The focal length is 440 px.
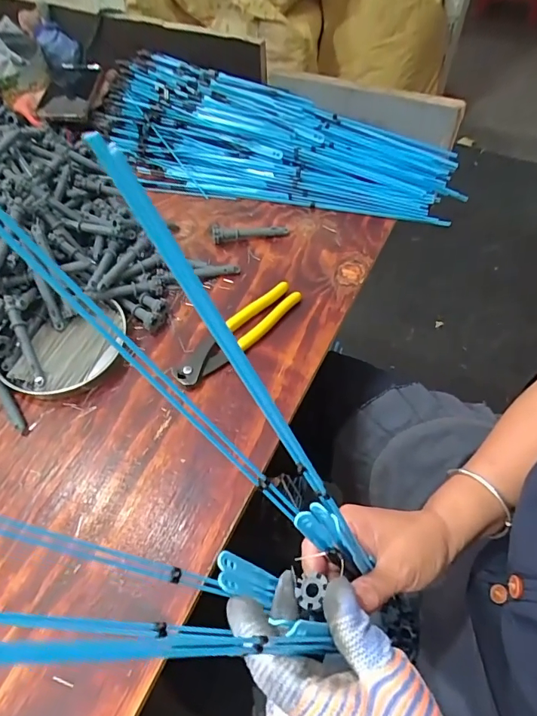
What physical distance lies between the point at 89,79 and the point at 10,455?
2.213ft

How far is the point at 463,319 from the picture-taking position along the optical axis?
1.371 m

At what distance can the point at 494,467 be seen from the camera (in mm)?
344

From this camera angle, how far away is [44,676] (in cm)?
31.3

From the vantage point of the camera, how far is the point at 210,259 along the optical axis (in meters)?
0.542

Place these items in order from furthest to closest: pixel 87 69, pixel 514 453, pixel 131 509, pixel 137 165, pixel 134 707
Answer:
pixel 87 69 > pixel 137 165 > pixel 131 509 > pixel 514 453 > pixel 134 707

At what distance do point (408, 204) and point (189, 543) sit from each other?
0.477 meters

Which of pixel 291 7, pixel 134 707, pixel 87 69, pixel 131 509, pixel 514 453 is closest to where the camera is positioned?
pixel 134 707

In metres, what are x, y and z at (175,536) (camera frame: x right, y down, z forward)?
(-0.078, 0.150, 0.368)

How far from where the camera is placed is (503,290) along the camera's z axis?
1455 mm

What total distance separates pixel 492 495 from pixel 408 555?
87 millimetres

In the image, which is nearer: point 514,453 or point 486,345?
point 514,453

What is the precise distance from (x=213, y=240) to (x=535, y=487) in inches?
16.78

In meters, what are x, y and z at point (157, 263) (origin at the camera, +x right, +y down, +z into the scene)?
(-0.127, -0.108, 0.498)

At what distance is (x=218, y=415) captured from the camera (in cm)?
42.3

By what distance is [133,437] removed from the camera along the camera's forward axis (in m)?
0.415

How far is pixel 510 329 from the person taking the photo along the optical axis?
4.476ft

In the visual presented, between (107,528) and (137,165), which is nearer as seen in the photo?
(107,528)

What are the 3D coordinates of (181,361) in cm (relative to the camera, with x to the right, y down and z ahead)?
(-9.1, 0.4, 45.7)

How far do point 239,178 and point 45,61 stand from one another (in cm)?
43.4

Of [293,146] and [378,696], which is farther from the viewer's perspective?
[293,146]

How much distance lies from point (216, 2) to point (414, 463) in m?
1.374

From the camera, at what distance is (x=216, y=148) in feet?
2.008
